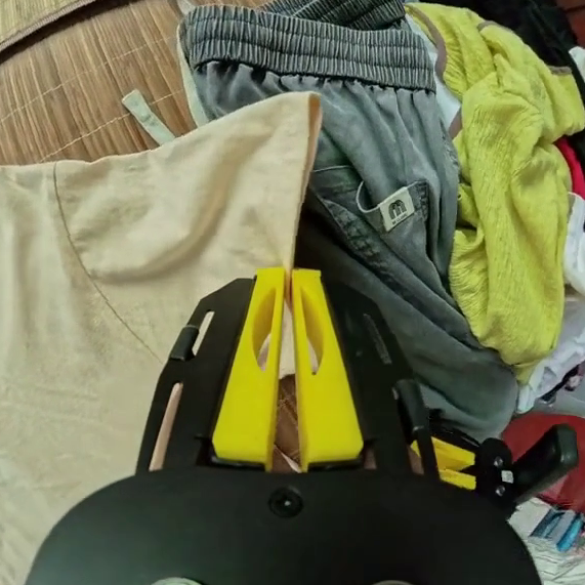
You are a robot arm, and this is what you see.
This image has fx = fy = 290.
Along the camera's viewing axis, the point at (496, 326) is 22.6cm out.
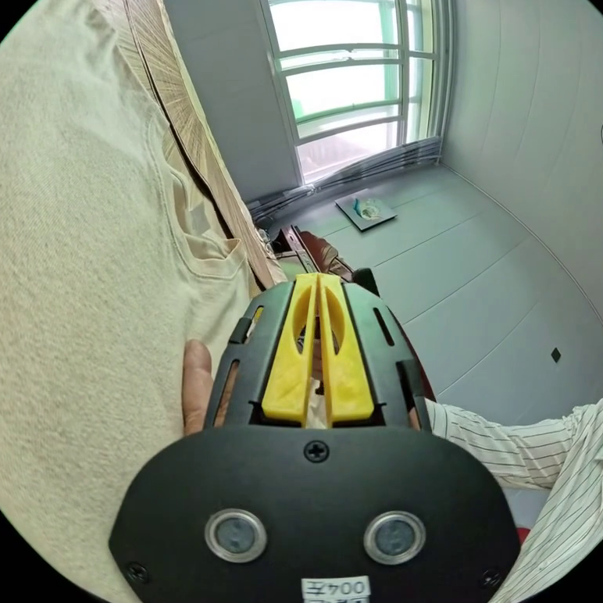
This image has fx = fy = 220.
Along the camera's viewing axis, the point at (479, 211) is 219.5cm out.
